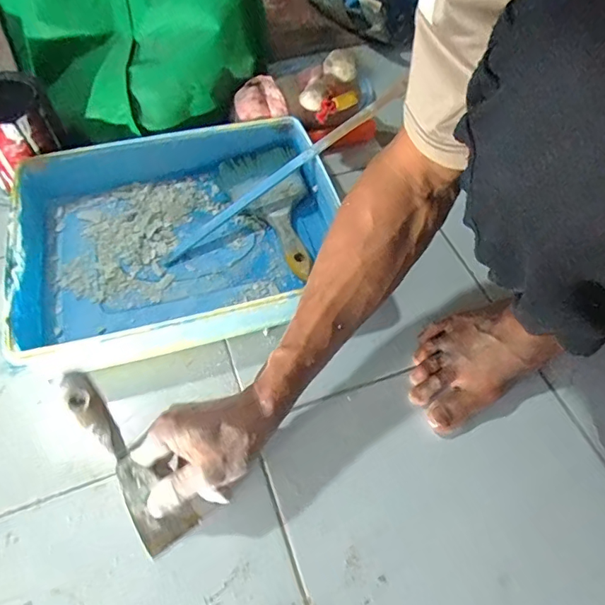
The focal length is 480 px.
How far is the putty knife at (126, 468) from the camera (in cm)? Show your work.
Opposite edges: (64, 373), (178, 540)
True size across the line of sight ≈ 16.5 cm
Size in the image = √((178 - 64)² + (540 - 373)²) = 202 px
Depth = focal length × true size / size in the image = 480 × 16.5 / 202 = 39.2 cm
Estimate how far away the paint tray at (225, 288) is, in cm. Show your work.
Opposite edges: (3, 272), (333, 217)
True size across the line of sight ≈ 38.4 cm
Size in the image = √((333 - 3)² + (272 - 217)²) = 335 px
Depth = focal length × true size / size in the image = 480 × 38.4 / 335 = 55.0 cm
